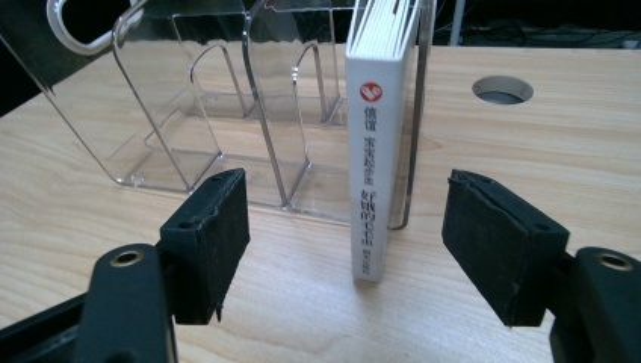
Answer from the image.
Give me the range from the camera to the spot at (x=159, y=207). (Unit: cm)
approx. 25.2 centimetres
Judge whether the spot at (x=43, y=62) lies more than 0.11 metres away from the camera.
yep
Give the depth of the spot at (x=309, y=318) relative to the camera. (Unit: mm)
approx. 177 millimetres
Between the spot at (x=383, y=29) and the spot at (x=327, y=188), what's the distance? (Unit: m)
approx. 0.144 metres
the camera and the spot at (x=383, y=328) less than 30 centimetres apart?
yep
